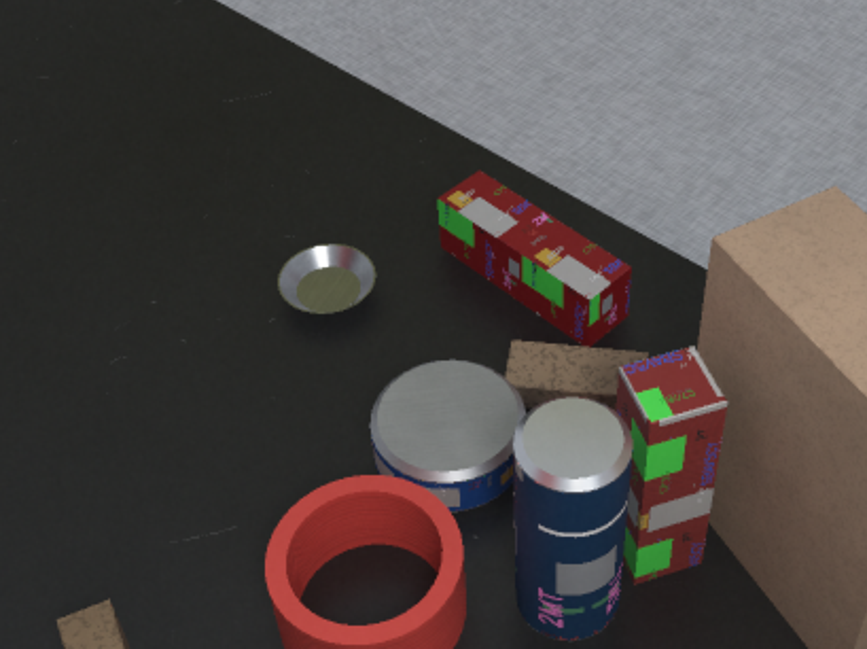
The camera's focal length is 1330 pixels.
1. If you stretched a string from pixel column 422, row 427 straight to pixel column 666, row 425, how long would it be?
17 cm.
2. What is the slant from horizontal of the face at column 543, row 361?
0 degrees.
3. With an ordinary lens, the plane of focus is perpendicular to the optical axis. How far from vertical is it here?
47 degrees.
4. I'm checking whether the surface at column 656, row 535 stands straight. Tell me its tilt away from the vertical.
0 degrees.
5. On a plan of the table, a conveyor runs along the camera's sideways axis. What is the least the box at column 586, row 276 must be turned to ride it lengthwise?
46 degrees.
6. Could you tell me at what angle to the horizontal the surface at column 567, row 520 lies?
90 degrees.
